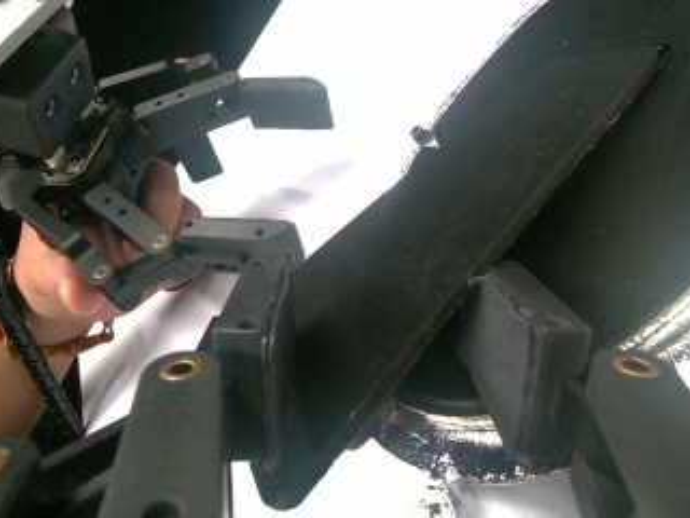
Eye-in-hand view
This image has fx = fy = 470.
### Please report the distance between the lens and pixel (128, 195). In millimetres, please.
It's about 197 mm away.

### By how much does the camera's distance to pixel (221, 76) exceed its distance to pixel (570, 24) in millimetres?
86 mm more distance.

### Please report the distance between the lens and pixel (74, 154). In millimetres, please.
The camera is 191 mm from pixel (74, 154).

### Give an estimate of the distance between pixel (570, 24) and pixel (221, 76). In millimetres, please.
My estimate is 150 mm.

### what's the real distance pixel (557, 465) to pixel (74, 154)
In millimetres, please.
Around 201 mm, point to point.

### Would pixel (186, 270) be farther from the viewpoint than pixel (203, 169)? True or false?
False

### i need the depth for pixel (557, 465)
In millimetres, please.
The camera is 75 mm from pixel (557, 465).

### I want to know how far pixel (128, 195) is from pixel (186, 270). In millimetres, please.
Best guess: 47 mm.

